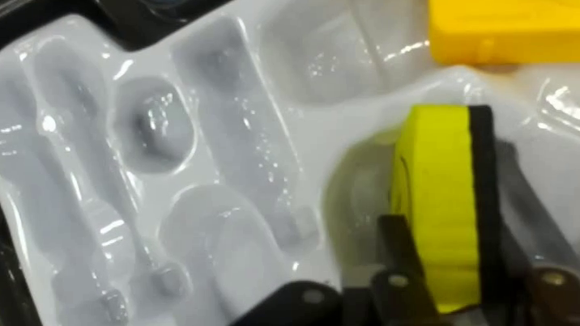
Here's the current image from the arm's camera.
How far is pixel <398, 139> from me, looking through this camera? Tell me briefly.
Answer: Along the camera's viewing axis, pixel <398, 139> is 17 cm out.
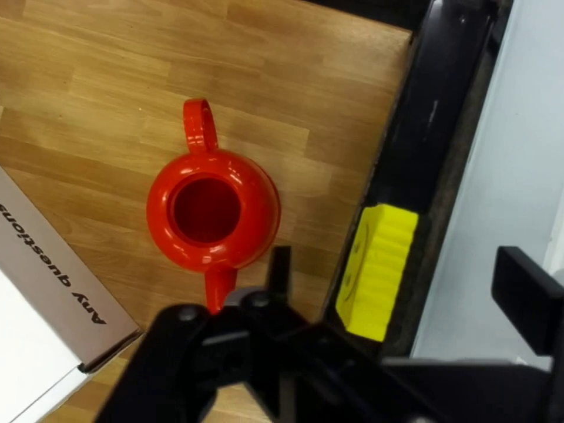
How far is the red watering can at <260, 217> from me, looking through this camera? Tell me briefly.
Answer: Along the camera's viewing axis, the red watering can at <260, 217> is 34 cm out.
